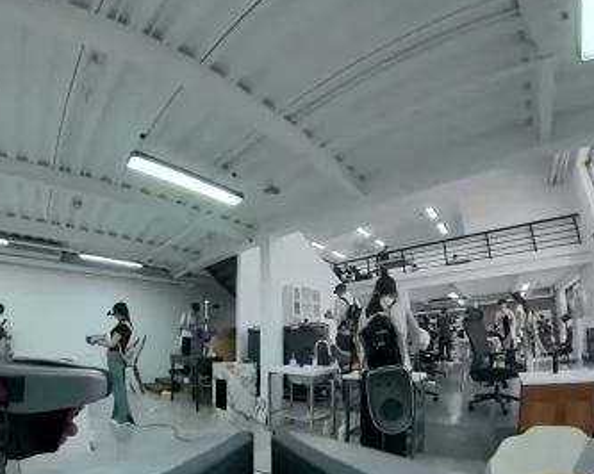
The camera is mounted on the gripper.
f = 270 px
Let me know the depth of the spot at <280, 286>.
Answer:
around 13.0 ft
Let me know the depth of the spot at <116, 70>.
Answer:
around 5.2 ft
Let me know the depth of the spot at <204, 296>.
Answer:
around 18.5 ft
Let me know the depth of the spot at <336, 371>.
Answer:
around 9.5 ft
Let me know the depth of the spot at <291, 205>.
Answer:
around 12.5 ft
Let me know the depth of the spot at <154, 88>.
Answer:
around 5.9 ft
Camera-to-spot at <238, 150> range?
Answer:
around 8.7 ft
I'd like to know the distance between the spot at <116, 70> and the spot at <204, 296>.
Answer:
around 16.0 ft
